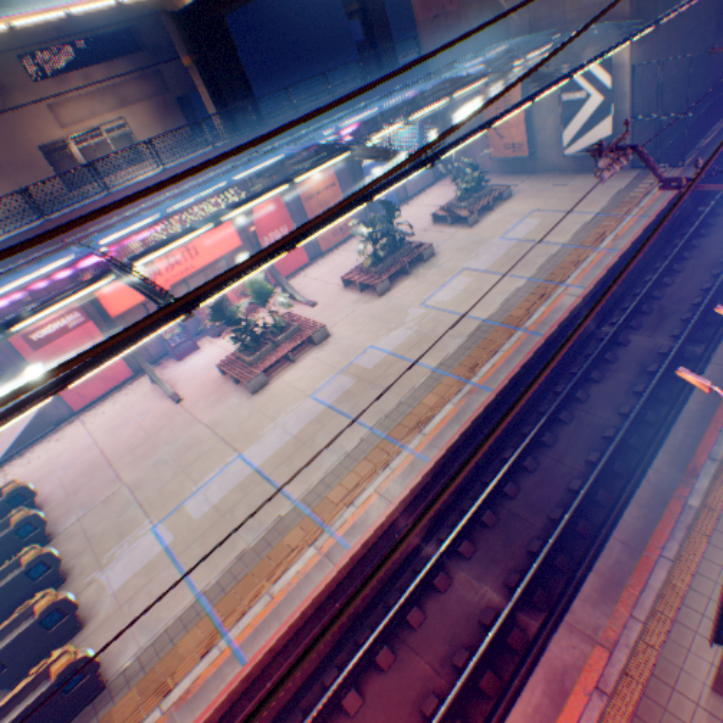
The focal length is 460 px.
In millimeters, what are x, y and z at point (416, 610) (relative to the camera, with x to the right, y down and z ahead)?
(1294, 5666, 10653)

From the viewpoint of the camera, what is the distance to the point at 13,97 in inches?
1269

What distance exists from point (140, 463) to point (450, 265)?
578 inches

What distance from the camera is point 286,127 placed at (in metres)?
2.89

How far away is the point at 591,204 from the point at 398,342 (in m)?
12.3

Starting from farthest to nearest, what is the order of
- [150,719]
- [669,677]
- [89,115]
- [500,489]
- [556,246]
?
[89,115]
[556,246]
[500,489]
[150,719]
[669,677]

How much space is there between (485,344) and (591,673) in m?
9.76

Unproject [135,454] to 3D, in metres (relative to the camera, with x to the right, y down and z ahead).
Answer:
(-7.89, 3.27, 17.16)

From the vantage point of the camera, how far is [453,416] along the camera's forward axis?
13.4 meters

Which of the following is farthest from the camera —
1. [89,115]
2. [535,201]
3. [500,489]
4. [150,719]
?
[89,115]

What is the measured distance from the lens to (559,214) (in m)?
21.2

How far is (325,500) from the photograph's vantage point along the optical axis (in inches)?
496

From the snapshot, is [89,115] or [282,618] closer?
[282,618]

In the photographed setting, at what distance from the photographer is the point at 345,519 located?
39.0ft

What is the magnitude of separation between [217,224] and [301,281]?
43.9 feet

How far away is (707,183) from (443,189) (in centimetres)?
1452

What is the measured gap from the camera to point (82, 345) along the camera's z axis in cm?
1997

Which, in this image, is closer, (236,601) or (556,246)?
(236,601)

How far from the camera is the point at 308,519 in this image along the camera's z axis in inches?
485

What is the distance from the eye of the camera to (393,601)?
36.0ft

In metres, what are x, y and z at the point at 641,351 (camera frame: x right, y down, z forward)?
(9.29, -0.34, 14.46)

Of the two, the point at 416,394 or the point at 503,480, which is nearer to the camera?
the point at 503,480

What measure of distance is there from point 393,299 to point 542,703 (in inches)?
589
